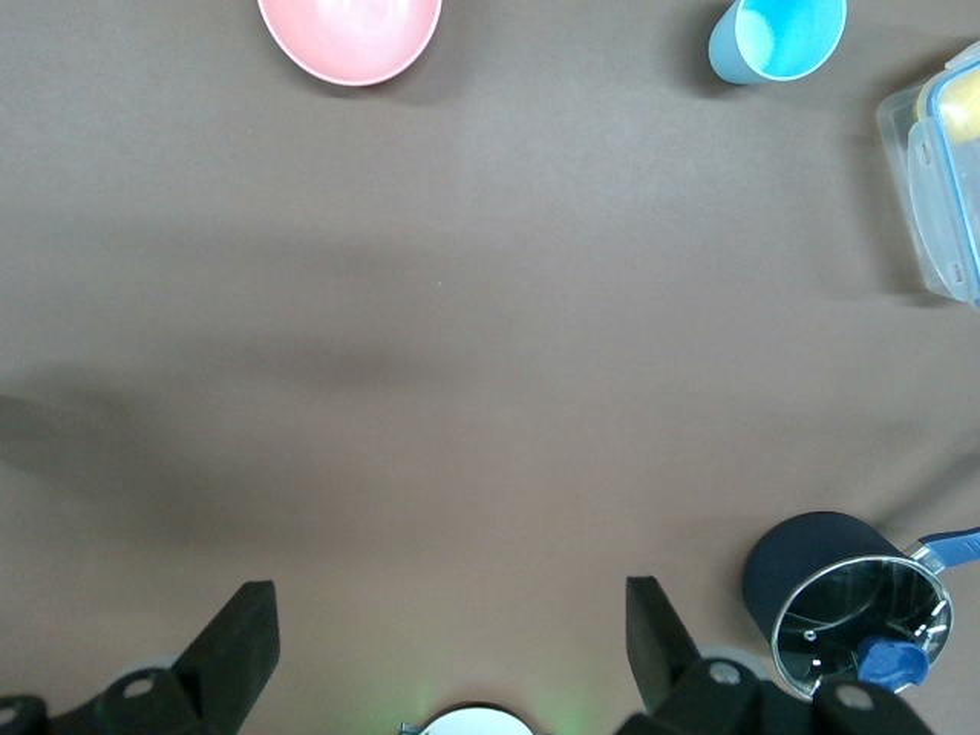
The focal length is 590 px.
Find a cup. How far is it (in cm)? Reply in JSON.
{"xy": [767, 39], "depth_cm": 48.2}
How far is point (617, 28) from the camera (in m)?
0.48
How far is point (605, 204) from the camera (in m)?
0.52
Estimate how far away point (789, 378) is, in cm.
57.5
